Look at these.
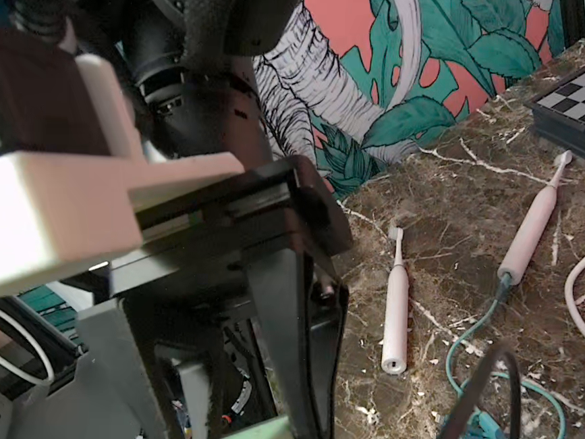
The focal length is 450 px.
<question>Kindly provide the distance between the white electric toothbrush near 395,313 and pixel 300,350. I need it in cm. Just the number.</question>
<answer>33.4</answer>
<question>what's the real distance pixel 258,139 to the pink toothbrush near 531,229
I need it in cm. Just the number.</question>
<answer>36.2</answer>
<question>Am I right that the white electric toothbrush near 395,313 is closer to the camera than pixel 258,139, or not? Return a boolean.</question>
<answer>false</answer>
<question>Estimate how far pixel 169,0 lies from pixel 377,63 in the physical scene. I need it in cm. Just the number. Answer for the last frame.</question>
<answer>59.9</answer>
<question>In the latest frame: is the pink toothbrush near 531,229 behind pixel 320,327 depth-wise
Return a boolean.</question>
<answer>true</answer>
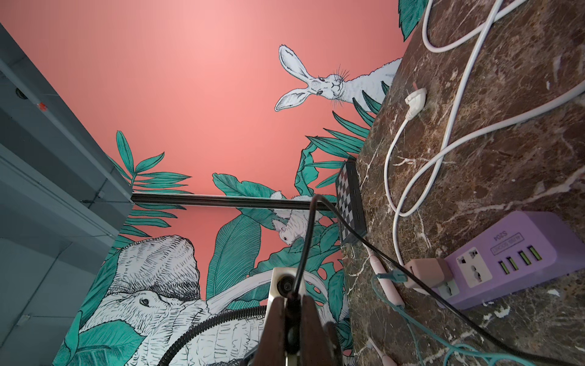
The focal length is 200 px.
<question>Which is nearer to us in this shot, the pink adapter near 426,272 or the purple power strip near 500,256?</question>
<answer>purple power strip</answer>
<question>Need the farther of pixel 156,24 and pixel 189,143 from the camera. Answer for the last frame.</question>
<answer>pixel 189,143</answer>
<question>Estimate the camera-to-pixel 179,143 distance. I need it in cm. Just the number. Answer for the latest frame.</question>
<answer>71.3</answer>
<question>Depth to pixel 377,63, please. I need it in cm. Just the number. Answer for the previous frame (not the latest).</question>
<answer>73.8</answer>
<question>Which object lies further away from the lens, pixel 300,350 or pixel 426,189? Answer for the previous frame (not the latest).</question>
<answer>pixel 426,189</answer>
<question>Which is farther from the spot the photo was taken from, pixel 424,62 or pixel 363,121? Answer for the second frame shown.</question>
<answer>pixel 363,121</answer>
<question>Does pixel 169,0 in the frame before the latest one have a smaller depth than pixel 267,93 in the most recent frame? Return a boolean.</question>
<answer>true</answer>
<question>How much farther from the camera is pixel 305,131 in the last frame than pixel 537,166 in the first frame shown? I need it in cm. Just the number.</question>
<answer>11.3</answer>
